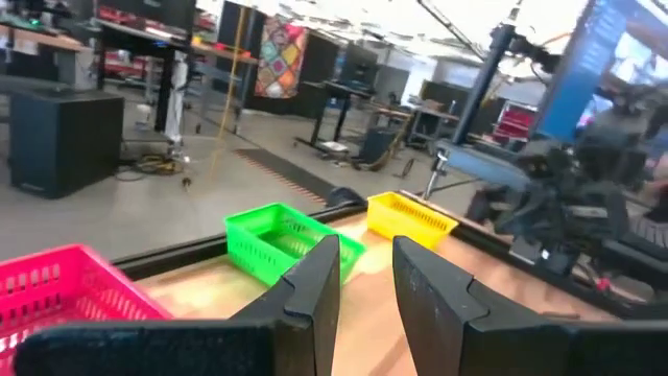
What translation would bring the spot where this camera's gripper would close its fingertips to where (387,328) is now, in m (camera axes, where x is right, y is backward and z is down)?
(0.048, -0.279, 0.139)

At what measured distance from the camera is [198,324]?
0.117 ft

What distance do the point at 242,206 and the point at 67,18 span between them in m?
1.80

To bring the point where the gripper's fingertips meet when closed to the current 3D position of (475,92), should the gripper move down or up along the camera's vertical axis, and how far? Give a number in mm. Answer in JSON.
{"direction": "up", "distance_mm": 337}

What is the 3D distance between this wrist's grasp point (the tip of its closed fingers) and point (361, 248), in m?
0.33

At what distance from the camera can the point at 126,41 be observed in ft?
8.93

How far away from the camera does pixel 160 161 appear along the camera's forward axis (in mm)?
2794

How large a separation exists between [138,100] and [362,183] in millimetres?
2451

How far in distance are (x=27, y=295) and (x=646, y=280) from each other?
1097 mm

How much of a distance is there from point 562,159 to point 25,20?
2.91 meters

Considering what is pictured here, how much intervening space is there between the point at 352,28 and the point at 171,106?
3164 mm

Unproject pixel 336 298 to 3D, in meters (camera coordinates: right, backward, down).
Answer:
(0.000, -0.086, 0.027)

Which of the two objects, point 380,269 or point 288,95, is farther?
point 288,95

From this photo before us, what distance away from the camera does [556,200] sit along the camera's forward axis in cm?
41.3

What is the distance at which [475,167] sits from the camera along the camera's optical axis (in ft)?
3.47

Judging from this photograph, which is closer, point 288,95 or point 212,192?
point 212,192

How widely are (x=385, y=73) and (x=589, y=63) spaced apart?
4545 mm

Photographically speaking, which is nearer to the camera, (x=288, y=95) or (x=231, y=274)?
(x=231, y=274)

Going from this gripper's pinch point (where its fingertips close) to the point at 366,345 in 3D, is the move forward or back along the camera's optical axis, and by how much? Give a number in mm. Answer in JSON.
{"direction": "forward", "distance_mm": 244}

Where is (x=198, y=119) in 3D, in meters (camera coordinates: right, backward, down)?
(-1.788, -4.360, -0.924)

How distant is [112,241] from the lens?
66.93 inches

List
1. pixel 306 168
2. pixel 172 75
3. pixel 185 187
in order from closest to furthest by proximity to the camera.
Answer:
pixel 185 187
pixel 172 75
pixel 306 168

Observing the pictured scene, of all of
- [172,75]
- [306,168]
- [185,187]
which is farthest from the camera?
[306,168]

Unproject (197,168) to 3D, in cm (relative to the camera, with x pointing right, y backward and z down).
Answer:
(-121.2, -293.7, -19.5)

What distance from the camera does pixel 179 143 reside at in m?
3.19

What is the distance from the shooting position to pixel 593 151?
436mm

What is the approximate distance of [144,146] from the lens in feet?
9.71
